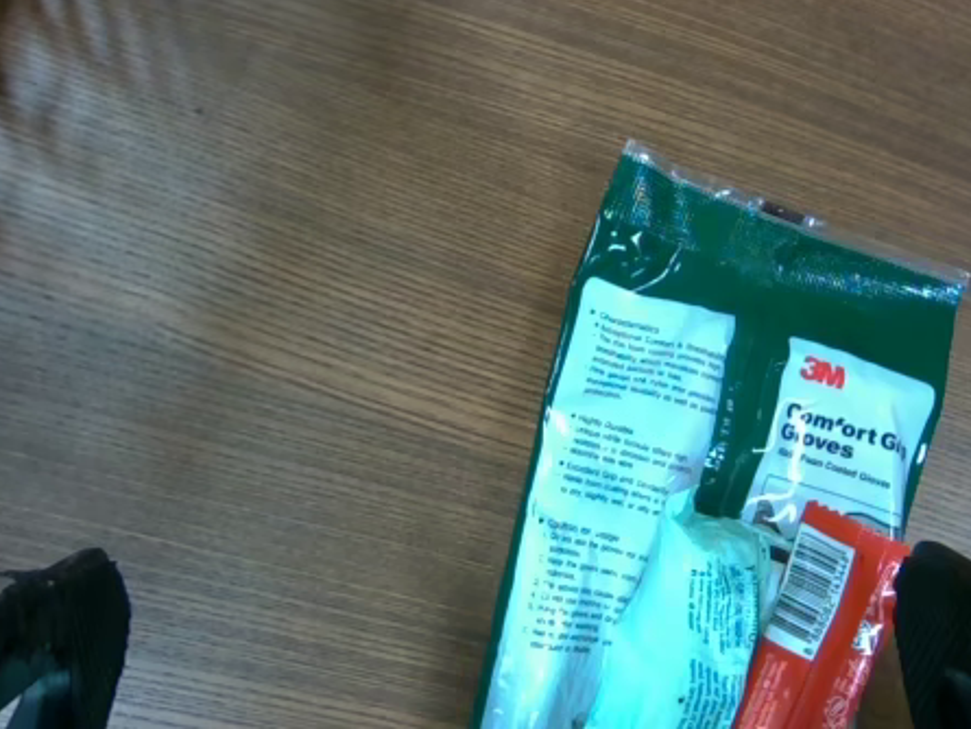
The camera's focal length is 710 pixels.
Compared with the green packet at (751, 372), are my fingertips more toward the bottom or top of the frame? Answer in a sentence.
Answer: The fingertips are nearer the bottom of the frame than the green packet at (751, 372).
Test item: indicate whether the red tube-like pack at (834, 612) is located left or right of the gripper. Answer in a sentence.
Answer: Relative to my fingers, the red tube-like pack at (834, 612) is on my right.
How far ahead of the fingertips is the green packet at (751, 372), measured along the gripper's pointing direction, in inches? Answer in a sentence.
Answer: Looking down the gripper's axis, the fingertips are behind the green packet at (751, 372) by 5.1 inches.
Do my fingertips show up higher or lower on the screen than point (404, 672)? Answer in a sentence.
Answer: The fingertips are higher in the photo.
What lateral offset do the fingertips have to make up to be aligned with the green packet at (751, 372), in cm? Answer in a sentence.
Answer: The TCP must translate sideways to align with the green packet at (751, 372), by 7.3 centimeters to the right.
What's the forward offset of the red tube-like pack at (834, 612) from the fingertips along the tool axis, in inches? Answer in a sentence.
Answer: The forward offset of the red tube-like pack at (834, 612) from the gripper's fingertips along the gripper's pointing direction is 2.6 inches.
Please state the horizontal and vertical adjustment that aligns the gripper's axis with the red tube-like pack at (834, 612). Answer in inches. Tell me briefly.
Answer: Shift 3.2 inches to the right and 3.0 inches down.
